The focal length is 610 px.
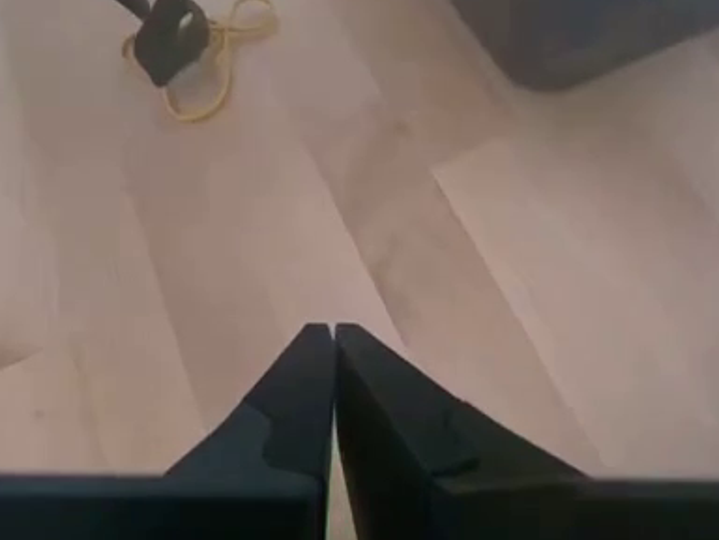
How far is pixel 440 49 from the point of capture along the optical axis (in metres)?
0.324

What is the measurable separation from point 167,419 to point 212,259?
0.252ft

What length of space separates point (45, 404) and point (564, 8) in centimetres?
27.8

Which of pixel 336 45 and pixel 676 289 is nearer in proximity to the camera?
pixel 676 289

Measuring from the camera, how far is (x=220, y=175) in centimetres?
30.3

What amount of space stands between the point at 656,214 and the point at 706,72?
0.080 meters

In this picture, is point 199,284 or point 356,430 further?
point 199,284

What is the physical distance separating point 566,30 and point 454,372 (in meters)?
0.148

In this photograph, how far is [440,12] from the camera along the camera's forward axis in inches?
13.09

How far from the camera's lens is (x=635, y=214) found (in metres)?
0.282

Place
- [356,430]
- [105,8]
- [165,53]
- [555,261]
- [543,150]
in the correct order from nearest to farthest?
1. [356,430]
2. [555,261]
3. [543,150]
4. [165,53]
5. [105,8]

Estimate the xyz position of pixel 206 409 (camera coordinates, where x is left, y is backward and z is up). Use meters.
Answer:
(0.067, -0.259, -0.061)

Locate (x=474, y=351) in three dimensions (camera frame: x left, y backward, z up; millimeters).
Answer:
(-46, -263, -34)

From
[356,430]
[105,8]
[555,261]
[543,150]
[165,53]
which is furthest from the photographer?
[105,8]

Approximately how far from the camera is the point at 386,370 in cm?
8.7

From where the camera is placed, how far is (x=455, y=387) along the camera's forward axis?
25.9cm

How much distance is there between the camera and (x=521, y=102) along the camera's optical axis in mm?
308

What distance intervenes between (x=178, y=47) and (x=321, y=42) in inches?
3.09

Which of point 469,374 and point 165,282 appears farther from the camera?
point 165,282

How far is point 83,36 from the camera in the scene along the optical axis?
347 mm

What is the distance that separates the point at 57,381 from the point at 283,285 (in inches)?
4.54

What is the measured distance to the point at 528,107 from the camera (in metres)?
0.306

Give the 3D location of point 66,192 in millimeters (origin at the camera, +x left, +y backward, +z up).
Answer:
(157, -306, 42)
